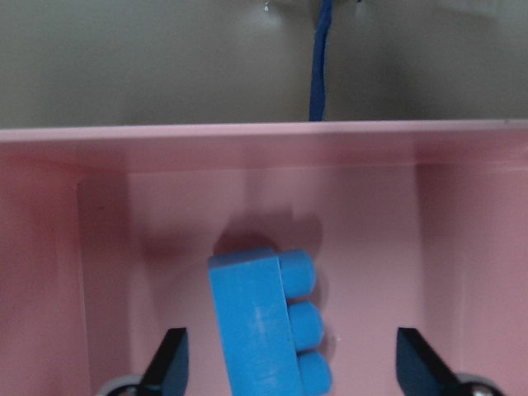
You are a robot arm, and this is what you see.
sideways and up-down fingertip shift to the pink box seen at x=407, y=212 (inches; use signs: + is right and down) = (3.2, -1.5)
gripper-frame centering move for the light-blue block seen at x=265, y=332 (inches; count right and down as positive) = (-0.5, 0.8)
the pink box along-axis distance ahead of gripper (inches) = 4.0
